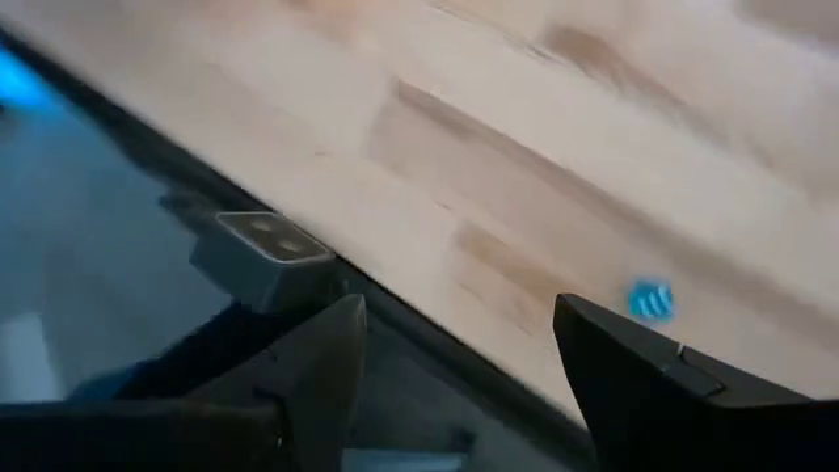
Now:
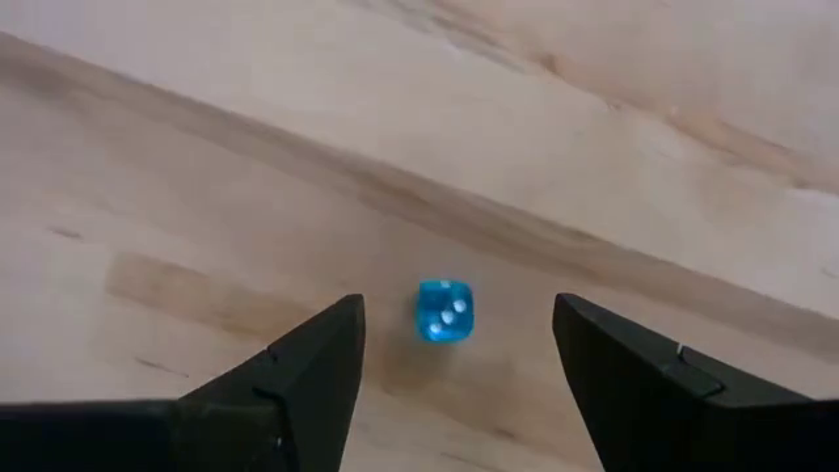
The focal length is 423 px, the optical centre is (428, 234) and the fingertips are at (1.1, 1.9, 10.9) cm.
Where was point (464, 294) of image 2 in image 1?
[670, 292]
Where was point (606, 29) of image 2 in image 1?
out of view
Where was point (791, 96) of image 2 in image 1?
out of view
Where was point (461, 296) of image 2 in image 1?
[668, 293]
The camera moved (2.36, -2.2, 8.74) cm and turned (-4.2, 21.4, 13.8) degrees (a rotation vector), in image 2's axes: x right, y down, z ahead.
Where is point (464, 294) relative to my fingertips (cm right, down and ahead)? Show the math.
Match in image 1: (670, 292)
Lens distortion: small
With the camera's turn undone = (670, 292) rotated by (4.2, -21.4, -13.8) degrees = (493, 221)
Disparity in y = 221 - 294 = -73 px
Pixels from centre = 221 - 234 = -13 px
Depth = (focal length · move down - pixels from centre · move ahead) / disparity = (423 · (-2.2) - (-13) · 8.74) / (-73) = (-930.6 - (-113.62)) / (-73) = -816.98 / (-73) = 11.2 cm
Right of the camera = (x - centre x) · depth / focal length = (464 - 428) · 11.2 / 423 = 1.0 cm
Down from the camera = (y - centre y) · depth / focal length = (294 - 234) · 11.2 / 423 = 1.6 cm
From the fingertips = (right, down, depth) - fingertips = (1.0, 1.6, 11.2) - (1.1, 1.9, 10.9) = (-0.1, -0.3, 0.3) cm
Between the fingers? yes
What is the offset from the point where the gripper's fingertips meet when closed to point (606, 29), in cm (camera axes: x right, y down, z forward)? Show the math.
Match in image 1: out of view, so can't triangulate
Depth ≈ 12.6 cm
Right of the camera = (x - centre x) · depth / focal length = (606 - 428) · 12.6 / 423 = 5.3 cm
Down from the camera = (y - centre y) · depth / focal length = (29 - 234) · 12.6 / 423 = -6.1 cm
From the fingertips = (right, down, depth) - fingertips = (5.3, -6.1, 12.6) - (1.1, 1.9, 10.9) = (4.2, -8.0, 1.7) cm
Between the fingers? no
